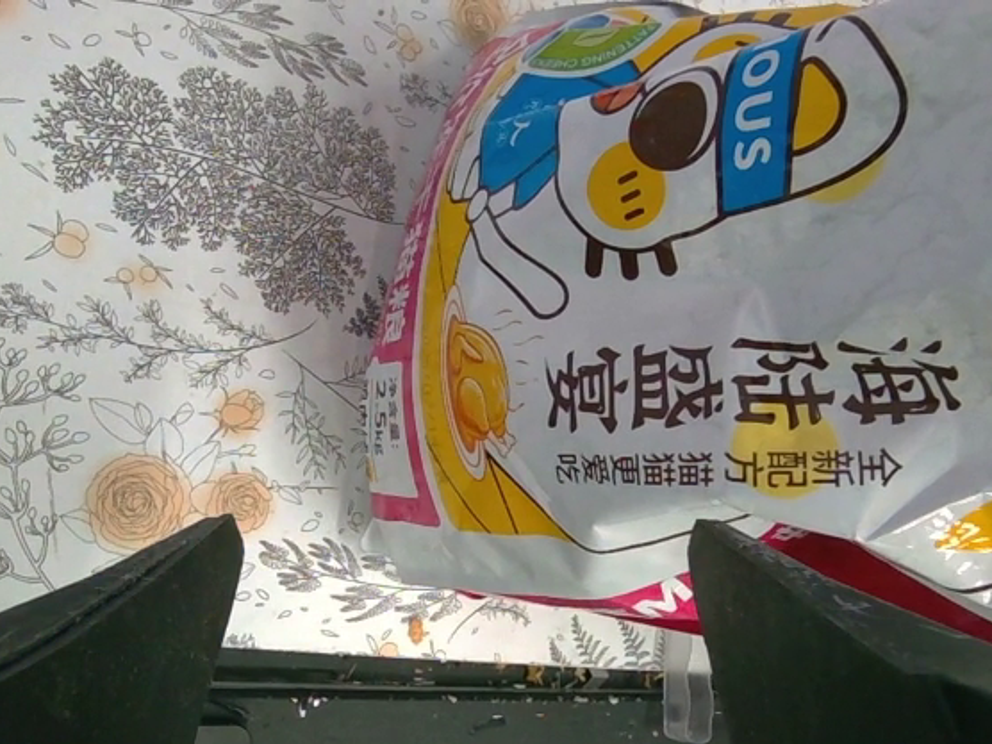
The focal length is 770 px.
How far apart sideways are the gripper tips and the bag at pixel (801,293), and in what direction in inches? 3.2 inches right
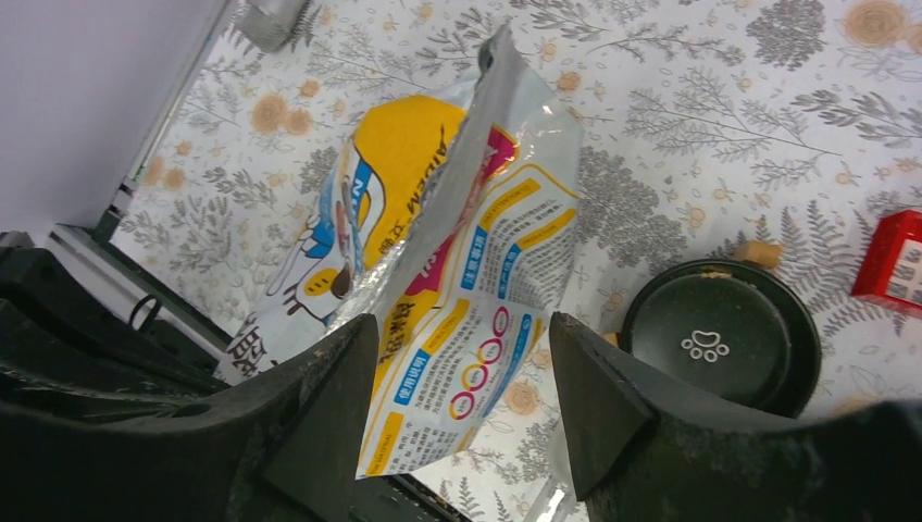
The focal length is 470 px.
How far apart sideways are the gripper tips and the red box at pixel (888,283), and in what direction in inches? 12.4 inches right
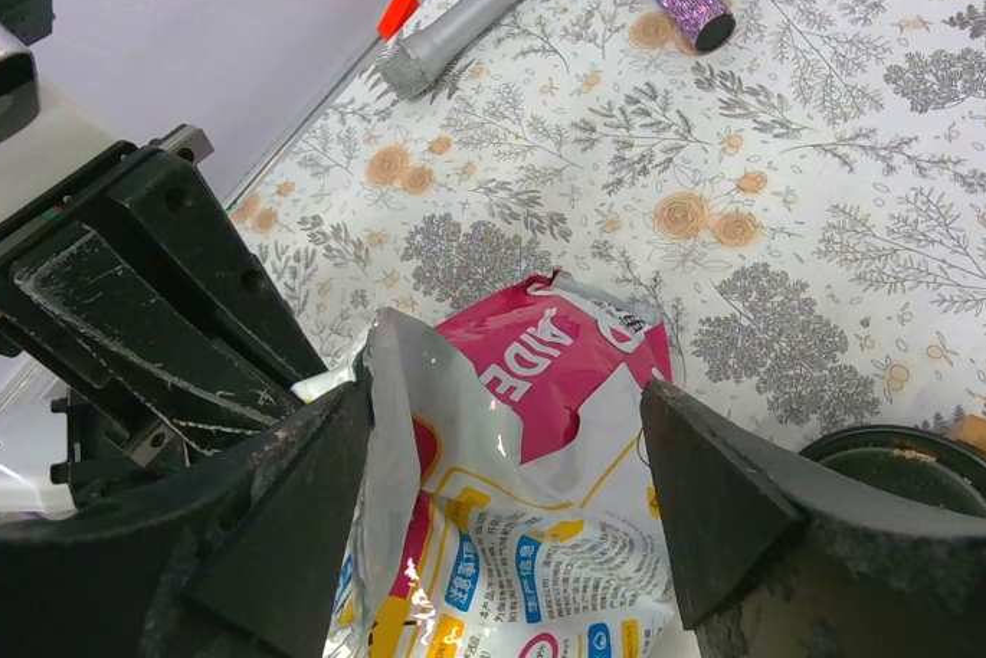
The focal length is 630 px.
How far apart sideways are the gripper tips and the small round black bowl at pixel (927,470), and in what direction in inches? 9.0 inches right
